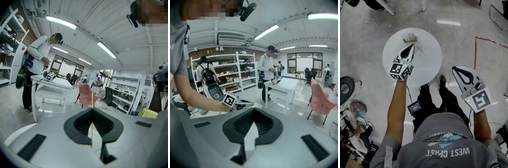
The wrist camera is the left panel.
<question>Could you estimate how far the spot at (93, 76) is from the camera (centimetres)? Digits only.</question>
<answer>500.8</answer>
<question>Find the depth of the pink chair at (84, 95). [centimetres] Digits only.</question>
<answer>131.8</answer>
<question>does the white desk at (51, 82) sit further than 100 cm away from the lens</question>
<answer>no</answer>
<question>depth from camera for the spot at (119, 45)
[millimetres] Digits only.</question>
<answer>1438</answer>
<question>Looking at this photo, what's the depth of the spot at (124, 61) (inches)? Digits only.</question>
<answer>89.8</answer>
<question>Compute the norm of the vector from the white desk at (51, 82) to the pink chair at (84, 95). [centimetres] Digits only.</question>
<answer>90.3</answer>
